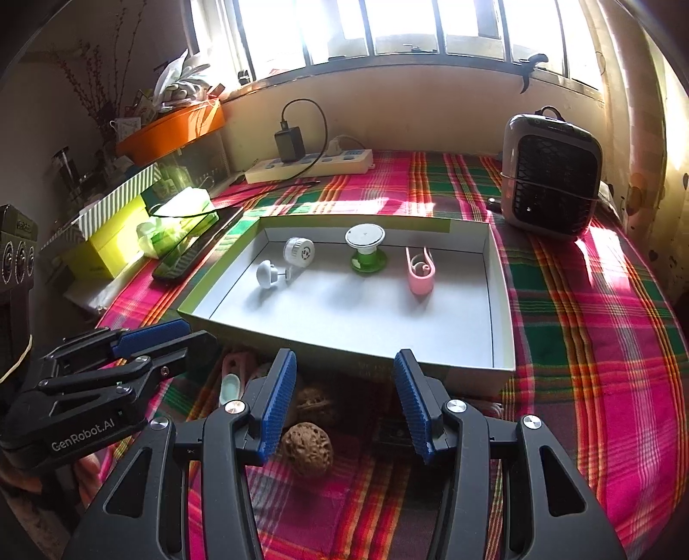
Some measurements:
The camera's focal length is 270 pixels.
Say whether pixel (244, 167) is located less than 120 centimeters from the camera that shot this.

Yes

